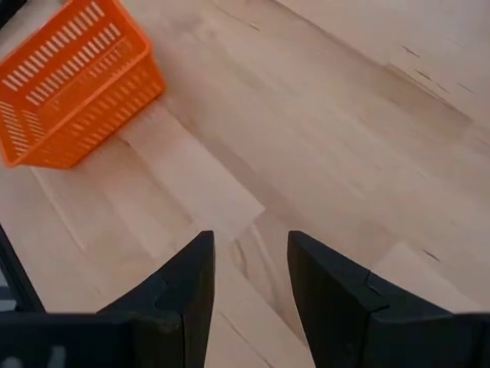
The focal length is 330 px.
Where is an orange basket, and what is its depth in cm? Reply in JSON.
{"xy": [78, 80], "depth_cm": 34.3}
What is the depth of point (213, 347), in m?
0.230
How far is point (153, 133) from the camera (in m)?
0.297
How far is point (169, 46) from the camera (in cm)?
32.0
